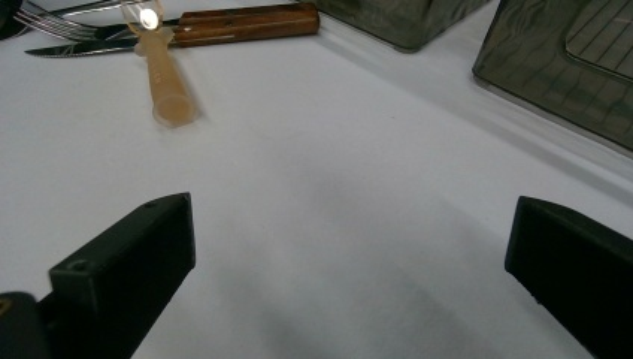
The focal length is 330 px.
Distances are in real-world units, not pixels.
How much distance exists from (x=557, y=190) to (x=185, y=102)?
0.18m

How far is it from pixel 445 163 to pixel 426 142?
1.5cm

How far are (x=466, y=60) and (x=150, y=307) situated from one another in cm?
21.3

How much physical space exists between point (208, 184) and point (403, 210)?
9.0 centimetres

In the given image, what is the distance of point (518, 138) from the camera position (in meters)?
0.16

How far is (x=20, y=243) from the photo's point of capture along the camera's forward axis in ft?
0.45

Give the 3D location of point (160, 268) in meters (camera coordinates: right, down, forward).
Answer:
(-0.035, 0.020, 0.072)

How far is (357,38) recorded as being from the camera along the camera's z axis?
22.2 centimetres

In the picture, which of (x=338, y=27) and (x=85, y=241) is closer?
(x=85, y=241)

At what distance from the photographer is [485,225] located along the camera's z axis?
0.440 ft

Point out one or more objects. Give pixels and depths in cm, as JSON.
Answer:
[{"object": "pale plastic utensil", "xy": [164, 83], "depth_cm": 17.3}]

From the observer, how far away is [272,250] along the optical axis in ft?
0.43

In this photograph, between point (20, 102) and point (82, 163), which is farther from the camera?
point (20, 102)

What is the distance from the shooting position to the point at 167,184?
0.15 meters

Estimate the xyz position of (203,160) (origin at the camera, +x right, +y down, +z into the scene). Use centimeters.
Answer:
(-5.6, -0.9, 16.1)

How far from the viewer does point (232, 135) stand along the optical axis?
0.561 feet

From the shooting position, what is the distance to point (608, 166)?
0.15 metres
